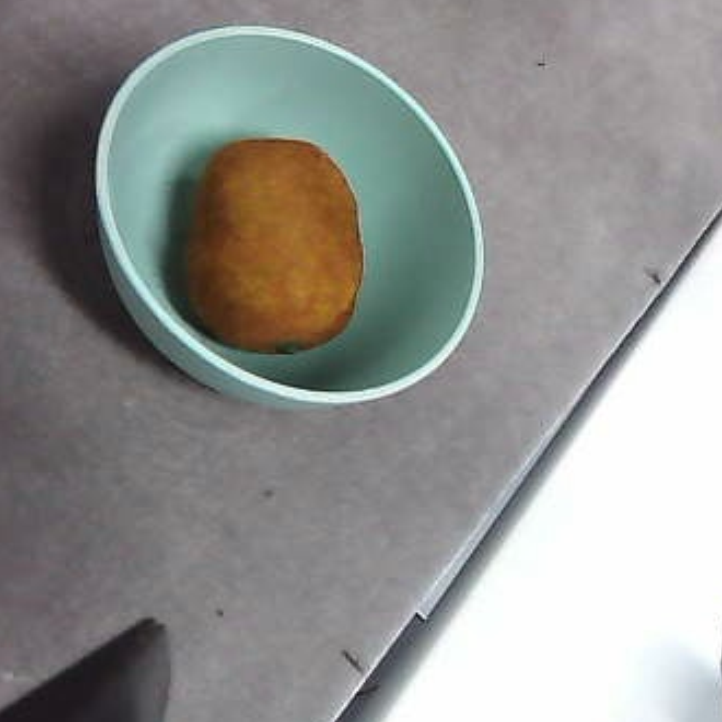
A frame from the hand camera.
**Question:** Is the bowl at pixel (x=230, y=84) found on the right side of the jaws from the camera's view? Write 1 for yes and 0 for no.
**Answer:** 0

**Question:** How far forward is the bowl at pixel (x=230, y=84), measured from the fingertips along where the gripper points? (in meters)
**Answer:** 0.227

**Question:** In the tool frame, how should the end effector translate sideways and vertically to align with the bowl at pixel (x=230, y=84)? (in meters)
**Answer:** 0.070 to the left, 0.055 up

